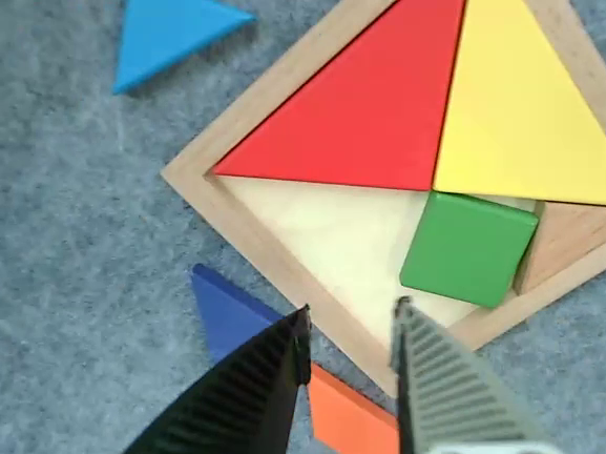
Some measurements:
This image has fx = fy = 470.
Prompt: Suppose an object were set at the exact midpoint of the red triangle at (362,125) and the yellow triangle at (523,137). Would it show up right of the red triangle at (362,125) in the image?
Response: Yes.

Prompt: Nudging the yellow triangle at (523,137) so it sits further from the image's vertical centre line means moving it which way, right or left?
Response: Right.

Prompt: In the camera's image, would moving the green square straight to the right head it toward the red triangle at (362,125)?
Response: No.

Prompt: If a sheet were pulled sideways across the picture so it covered the blue triangle at (164,31) before the green square, which side would it come from, right or left?
Response: Left.

